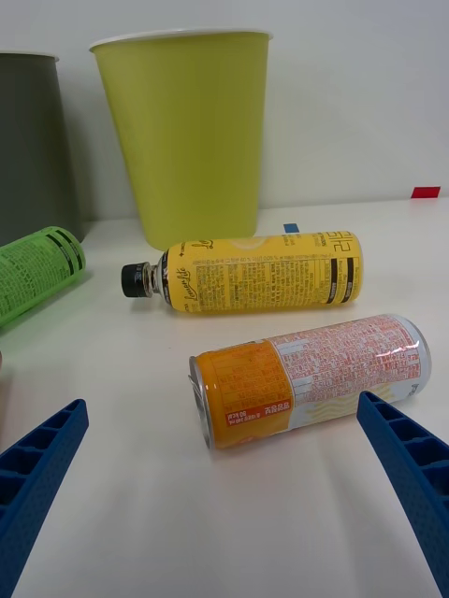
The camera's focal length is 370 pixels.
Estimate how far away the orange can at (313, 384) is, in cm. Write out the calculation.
True size ≈ 5.2 cm
Edges: (301, 332), (323, 422)
Size in the image = √((323 − 301)² + (422 − 332)²) = 93 px
Depth = focal length × true size / size in the image = 370 × 5.2 / 93 = 20.7 cm
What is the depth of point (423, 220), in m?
0.517
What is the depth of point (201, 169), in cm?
41.3
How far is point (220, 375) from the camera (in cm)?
18.9
